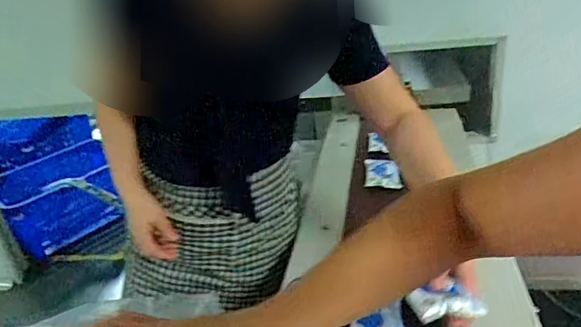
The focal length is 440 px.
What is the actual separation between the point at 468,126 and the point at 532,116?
32.2 centimetres

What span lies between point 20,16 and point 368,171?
3.483ft

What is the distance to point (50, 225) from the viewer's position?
1.999 meters

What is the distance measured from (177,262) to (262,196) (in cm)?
22.2

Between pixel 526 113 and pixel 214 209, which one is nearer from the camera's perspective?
pixel 214 209

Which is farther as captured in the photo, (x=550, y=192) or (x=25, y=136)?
(x=25, y=136)

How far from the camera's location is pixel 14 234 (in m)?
1.954

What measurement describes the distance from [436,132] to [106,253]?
1.599m

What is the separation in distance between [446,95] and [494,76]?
0.224 metres

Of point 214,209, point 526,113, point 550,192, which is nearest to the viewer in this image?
point 550,192

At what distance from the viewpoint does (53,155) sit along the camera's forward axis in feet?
7.134

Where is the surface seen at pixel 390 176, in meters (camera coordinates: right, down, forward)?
(0.242, 0.032, 1.076)

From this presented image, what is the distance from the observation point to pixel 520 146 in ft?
5.256

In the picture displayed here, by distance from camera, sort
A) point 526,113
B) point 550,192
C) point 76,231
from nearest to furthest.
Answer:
point 550,192 < point 526,113 < point 76,231

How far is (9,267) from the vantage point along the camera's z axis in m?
1.964

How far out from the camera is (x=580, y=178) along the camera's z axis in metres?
0.308

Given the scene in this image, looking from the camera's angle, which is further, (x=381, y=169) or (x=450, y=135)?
(x=450, y=135)

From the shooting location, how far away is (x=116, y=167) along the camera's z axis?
0.793 m

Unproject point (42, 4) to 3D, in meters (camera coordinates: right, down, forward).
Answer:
(-0.664, -0.425, 1.185)

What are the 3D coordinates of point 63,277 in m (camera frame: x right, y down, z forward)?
(-1.067, 0.538, 2.085)

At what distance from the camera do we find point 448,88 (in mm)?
1382

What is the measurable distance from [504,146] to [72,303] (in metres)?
2.015

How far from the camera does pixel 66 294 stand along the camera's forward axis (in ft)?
6.886
